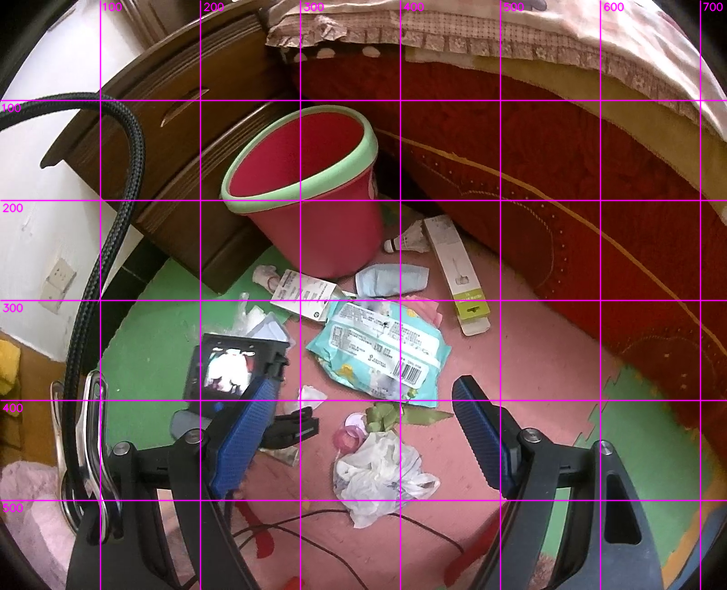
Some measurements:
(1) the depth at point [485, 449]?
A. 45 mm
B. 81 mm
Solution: B. 81 mm
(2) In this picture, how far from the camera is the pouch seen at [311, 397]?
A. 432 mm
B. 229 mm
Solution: A. 432 mm
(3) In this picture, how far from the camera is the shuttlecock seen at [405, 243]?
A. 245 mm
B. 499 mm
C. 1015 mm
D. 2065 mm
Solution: B. 499 mm
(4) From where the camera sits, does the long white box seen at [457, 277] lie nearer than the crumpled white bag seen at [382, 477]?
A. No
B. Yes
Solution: A. No
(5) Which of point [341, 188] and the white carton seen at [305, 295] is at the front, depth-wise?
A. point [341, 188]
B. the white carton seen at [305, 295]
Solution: A. point [341, 188]
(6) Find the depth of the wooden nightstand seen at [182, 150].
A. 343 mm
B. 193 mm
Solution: A. 343 mm
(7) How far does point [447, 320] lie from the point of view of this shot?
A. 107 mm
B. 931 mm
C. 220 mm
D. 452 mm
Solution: D. 452 mm
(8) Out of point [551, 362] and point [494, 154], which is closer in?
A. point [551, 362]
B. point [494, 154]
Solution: B. point [494, 154]
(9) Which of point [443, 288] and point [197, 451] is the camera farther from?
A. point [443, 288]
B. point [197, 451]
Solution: A. point [443, 288]
